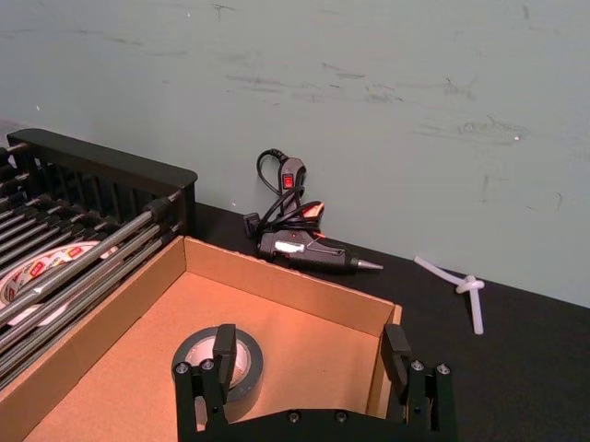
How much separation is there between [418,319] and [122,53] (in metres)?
0.41

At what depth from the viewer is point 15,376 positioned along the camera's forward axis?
0.690ft

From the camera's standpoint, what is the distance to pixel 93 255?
0.24 meters

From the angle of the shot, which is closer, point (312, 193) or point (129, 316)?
point (129, 316)

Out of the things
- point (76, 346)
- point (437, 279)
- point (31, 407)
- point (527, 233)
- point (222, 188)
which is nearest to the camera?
point (31, 407)

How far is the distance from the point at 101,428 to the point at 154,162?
0.22 meters

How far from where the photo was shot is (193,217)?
33.9 cm

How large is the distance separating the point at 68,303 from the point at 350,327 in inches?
8.37

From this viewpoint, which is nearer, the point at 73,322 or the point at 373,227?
the point at 73,322

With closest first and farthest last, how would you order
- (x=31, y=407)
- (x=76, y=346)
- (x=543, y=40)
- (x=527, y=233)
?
(x=31, y=407) < (x=76, y=346) < (x=543, y=40) < (x=527, y=233)

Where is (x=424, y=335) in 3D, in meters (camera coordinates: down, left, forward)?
(0.094, -0.110, 0.312)

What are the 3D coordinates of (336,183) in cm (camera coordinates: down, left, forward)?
(-4.5, -4.1, 38.0)

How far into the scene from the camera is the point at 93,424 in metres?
0.22

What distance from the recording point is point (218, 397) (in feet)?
0.47

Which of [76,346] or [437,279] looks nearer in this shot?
[76,346]

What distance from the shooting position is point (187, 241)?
33.0 cm

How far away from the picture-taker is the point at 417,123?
0.32 meters

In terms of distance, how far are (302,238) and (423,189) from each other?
0.13 meters

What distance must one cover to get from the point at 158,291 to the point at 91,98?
0.28m

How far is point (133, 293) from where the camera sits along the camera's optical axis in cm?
27.9

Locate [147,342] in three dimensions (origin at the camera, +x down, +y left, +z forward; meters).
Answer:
(0.089, 0.116, 0.278)

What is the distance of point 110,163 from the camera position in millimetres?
337

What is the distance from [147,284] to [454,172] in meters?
0.29
